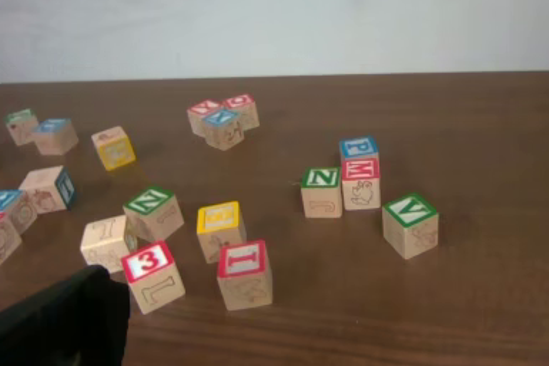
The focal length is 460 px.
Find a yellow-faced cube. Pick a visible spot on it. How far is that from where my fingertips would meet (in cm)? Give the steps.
Where the fingertips would meet: pixel (340, 295), depth ≈ 9.5 cm
Yellow-faced cube: pixel (111, 140), depth ≈ 46.7 cm
Forward = object depth - fingertip depth = 46.7 - 9.5 = 37.2 cm
Right of the fingertips ≈ -23.2 cm
Down from the fingertips ≈ -2.0 cm
Distance = √(forward² + right² + down²) = √(37.2² + (-23.2)² + (-2.0)²) = 43.9 cm
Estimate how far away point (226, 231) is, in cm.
33.5
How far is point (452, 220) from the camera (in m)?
0.36
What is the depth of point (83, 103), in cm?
63.3
